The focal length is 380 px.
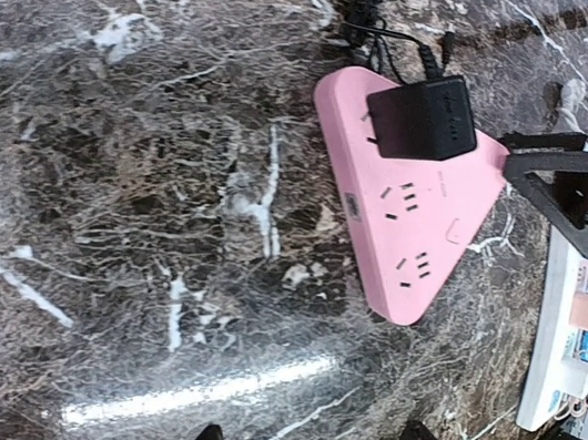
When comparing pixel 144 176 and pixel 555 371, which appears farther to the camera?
pixel 555 371

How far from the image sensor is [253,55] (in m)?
0.190

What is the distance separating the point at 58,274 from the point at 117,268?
0.030m

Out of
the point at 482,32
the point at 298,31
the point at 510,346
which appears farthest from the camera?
the point at 510,346

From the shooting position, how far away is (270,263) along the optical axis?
20.5cm

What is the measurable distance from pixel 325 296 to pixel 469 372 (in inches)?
7.52

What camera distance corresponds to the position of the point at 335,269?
0.225m

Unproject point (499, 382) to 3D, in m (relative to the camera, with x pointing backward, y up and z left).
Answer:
(-0.337, -0.171, -0.219)

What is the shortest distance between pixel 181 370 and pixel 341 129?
0.494 ft

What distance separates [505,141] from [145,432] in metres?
0.316

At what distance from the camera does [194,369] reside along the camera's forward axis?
18.8cm

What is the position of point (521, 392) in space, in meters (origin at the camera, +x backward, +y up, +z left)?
(-0.371, -0.208, -0.277)

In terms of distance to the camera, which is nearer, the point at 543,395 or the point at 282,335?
the point at 282,335

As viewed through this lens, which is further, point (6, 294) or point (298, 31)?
point (298, 31)

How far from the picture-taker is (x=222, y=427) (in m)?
0.198

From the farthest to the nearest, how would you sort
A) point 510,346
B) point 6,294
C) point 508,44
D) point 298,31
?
point 510,346 > point 508,44 > point 298,31 > point 6,294

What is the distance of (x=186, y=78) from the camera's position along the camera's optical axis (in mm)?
175

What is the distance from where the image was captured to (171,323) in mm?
182

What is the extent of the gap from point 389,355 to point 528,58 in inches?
12.80

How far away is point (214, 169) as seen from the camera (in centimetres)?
18.7

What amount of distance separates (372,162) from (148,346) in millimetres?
148

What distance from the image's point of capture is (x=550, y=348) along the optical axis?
34.5 cm

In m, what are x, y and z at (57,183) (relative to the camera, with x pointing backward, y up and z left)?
(-0.151, 0.018, 0.109)
